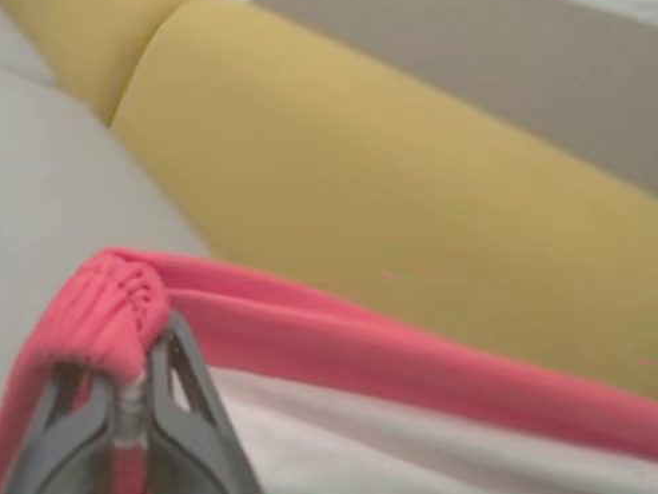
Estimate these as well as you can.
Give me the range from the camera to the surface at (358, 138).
912 mm
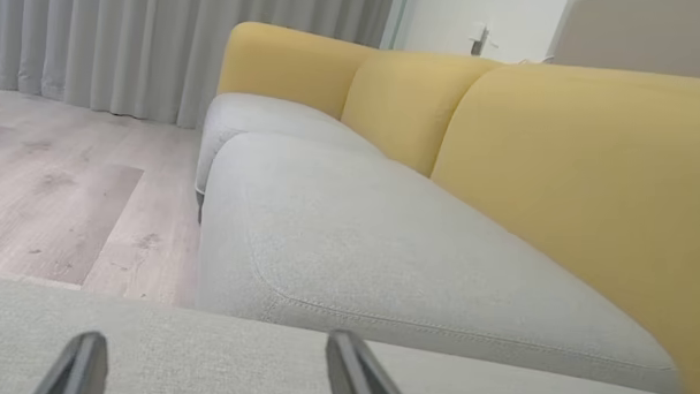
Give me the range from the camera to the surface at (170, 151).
2723 mm
